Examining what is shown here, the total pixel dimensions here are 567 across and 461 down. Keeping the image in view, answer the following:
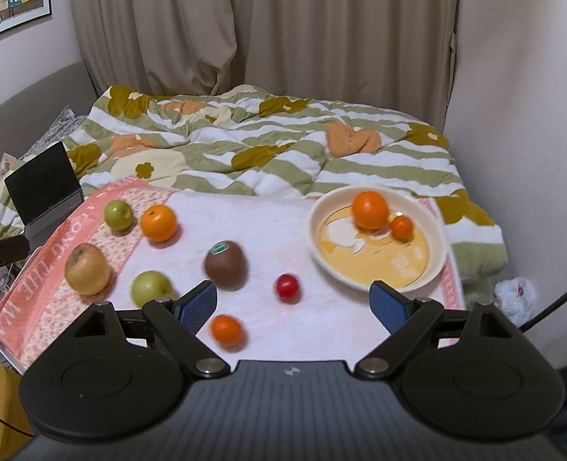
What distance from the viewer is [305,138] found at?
2.913 ft

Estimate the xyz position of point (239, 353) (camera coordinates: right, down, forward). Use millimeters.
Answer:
(-49, 136, 283)

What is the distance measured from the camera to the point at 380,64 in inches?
46.51

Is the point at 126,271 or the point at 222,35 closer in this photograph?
the point at 126,271

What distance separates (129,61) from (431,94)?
1725 millimetres

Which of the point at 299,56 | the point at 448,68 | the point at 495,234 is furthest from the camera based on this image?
the point at 299,56

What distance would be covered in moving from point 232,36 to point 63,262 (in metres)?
1.235

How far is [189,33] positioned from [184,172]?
33.52 inches

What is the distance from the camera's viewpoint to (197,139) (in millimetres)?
1002

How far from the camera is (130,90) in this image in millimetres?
1075

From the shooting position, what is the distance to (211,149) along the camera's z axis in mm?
929

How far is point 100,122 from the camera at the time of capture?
101.2 centimetres

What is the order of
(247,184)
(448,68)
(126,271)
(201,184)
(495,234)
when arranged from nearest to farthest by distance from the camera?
(126,271)
(495,234)
(247,184)
(201,184)
(448,68)

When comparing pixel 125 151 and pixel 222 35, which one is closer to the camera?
pixel 125 151

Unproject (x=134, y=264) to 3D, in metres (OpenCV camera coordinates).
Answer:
(-0.222, 0.052, 0.371)

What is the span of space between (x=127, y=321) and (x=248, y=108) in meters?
1.222

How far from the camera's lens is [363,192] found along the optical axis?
0.400m

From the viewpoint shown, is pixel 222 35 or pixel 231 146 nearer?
pixel 231 146

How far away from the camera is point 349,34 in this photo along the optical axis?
109.3 centimetres

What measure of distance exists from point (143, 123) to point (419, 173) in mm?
1080

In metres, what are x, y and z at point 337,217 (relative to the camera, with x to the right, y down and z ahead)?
(0.082, -0.020, 0.421)

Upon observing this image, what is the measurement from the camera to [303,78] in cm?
133.6

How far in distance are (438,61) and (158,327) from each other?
1.525 m
